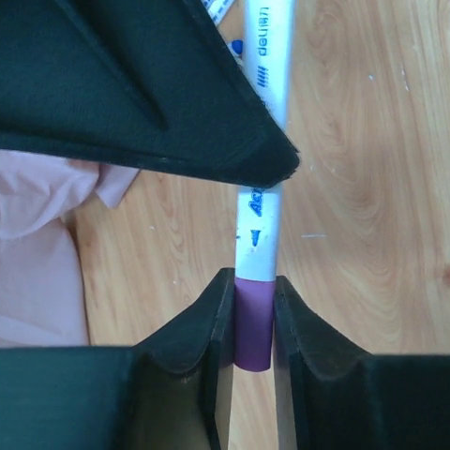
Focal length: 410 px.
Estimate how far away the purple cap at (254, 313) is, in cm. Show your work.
Physical span ~ 2.9 cm
Edge pixels: (254, 280), (254, 371)
Apparent span = 371 - 280 = 91 px
Distance from the camera = focal length * physical span / apparent span = 410 * 2.9 / 91 = 13.1 cm
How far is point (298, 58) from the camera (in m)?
0.299
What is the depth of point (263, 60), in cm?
10.4
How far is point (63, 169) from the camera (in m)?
0.398
